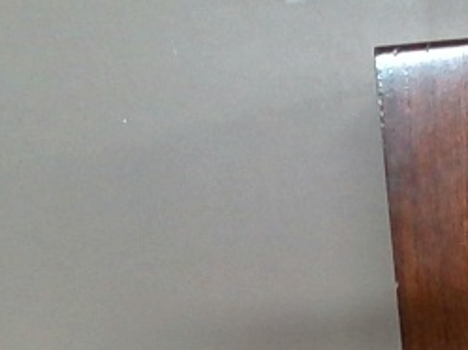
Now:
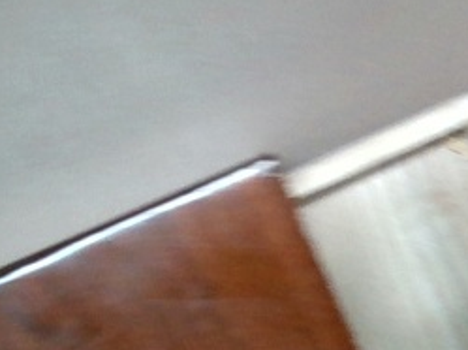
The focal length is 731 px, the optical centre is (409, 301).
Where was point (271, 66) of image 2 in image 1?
out of view
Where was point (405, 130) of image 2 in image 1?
out of view
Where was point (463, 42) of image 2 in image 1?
out of view
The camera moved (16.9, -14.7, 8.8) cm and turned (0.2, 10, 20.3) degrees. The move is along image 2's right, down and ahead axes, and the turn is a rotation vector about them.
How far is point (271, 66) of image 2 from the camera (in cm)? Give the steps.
In image 1: out of view, so can't triangulate
Depth by eye ~ 47.0 cm
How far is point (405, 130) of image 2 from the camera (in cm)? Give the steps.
In image 1: out of view, so can't triangulate
Depth by eye ~ 34.2 cm
